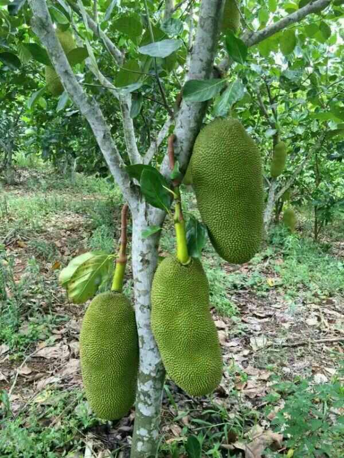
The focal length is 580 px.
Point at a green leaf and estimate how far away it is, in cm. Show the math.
Pixel: (89, 277)
Edges: (71, 300), (107, 253)
Size in pixels = sqrt((107 - 71)^2 + (300 - 253)^2) = 59 px
Actual size ≈ 17.9 cm
Distance from the camera = focal length * actual size / size in pixels = 580 * 17.9 / 59 = 176.0 cm
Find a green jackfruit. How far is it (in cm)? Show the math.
Pixel: (229, 189)
Edges: (219, 118), (239, 263)
Size in pixels = sqrt((239 - 219)^2 + (263 - 118)^2) = 146 px
Actual size ≈ 37.3 cm
Distance from the camera = focal length * actual size / size in pixels = 580 * 37.3 / 146 = 148.2 cm
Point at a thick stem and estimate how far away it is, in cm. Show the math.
Pixel: (121, 254)
Edges: (118, 292), (126, 204)
Size in pixels = sqrt((126 - 118)^2 + (292 - 204)^2) = 88 px
Actual size ≈ 26.2 cm
Distance from the camera = focal length * actual size / size in pixels = 580 * 26.2 / 88 = 172.7 cm
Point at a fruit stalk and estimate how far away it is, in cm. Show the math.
Pixel: (178, 212)
Edges: (171, 135), (183, 263)
Size in pixels = sqrt((183 - 171)^2 + (263 - 135)^2) = 129 px
Actual size ≈ 33.1 cm
Distance from the camera = focal length * actual size / size in pixels = 580 * 33.1 / 129 = 148.8 cm
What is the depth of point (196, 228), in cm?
151.2
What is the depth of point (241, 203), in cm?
147.3
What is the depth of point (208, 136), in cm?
146.3
